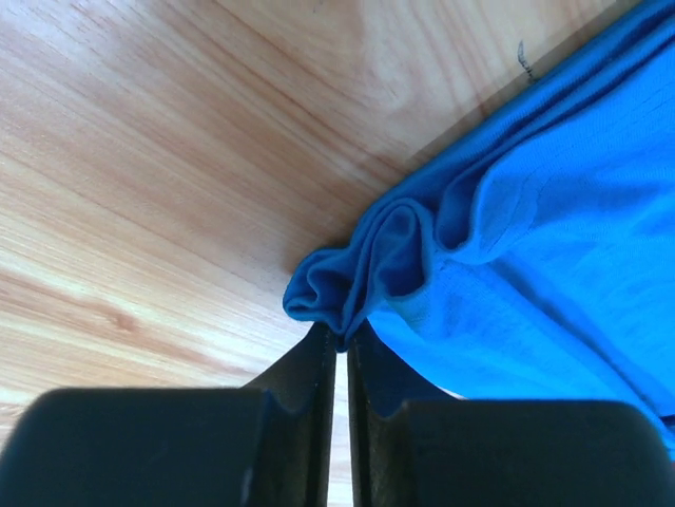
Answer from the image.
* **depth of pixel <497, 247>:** 0.12 m
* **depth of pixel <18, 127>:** 0.08 m
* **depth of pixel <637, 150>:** 0.11 m
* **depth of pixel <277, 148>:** 0.09 m
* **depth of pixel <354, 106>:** 0.09 m
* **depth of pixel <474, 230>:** 0.11 m
